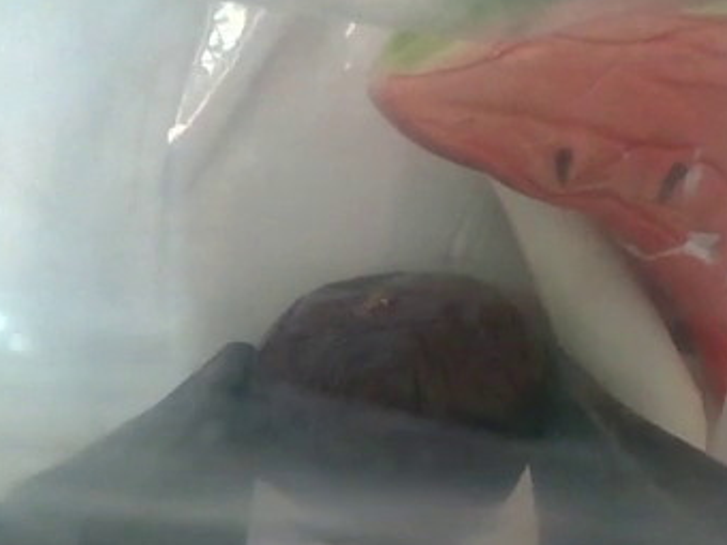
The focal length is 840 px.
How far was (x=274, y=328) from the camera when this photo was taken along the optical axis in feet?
0.442

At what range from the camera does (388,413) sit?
116mm

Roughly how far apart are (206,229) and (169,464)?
0.063 metres

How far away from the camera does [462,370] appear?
0.119 meters

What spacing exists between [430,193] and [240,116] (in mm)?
38

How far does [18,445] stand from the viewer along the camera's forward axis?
145 millimetres

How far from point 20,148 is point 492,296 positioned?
0.264ft

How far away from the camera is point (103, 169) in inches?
5.60

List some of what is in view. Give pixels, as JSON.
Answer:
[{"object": "red slice", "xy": [633, 127]}]

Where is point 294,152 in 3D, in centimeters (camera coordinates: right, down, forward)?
(-1.2, -2.2, 15.1)

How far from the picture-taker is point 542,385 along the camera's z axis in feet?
0.397

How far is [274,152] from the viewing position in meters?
0.150

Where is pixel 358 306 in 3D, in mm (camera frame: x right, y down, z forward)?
(-1, 5, 128)

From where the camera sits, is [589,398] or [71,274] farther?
[71,274]

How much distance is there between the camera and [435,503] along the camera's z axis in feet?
0.392

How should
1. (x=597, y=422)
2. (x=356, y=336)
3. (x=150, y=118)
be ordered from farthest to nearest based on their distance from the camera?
(x=150, y=118)
(x=356, y=336)
(x=597, y=422)

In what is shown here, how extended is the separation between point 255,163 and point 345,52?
2.5 cm

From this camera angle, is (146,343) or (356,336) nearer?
(356,336)
